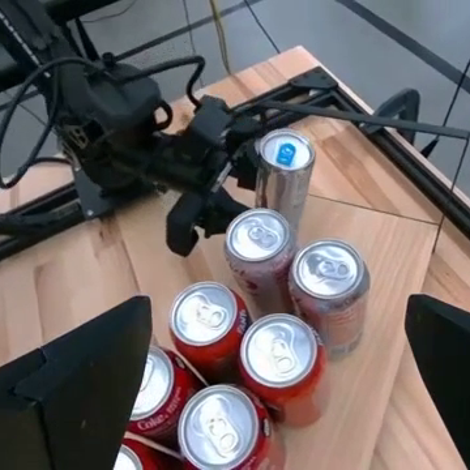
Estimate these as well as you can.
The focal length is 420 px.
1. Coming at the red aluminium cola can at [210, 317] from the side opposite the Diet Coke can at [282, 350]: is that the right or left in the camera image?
Left.
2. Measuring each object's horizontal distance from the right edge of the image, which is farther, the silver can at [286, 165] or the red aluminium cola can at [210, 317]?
The red aluminium cola can.
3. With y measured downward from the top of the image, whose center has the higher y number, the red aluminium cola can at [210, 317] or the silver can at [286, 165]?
The red aluminium cola can.
